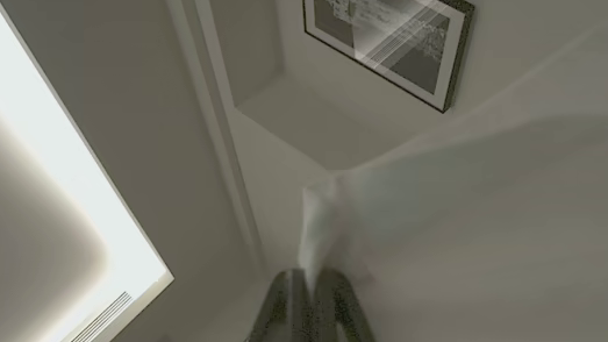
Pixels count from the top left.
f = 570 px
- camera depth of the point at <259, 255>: 3.57 meters
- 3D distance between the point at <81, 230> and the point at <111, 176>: 0.34 meters
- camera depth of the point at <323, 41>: 2.12 meters
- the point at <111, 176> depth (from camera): 2.43 meters
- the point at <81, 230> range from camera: 2.57 meters
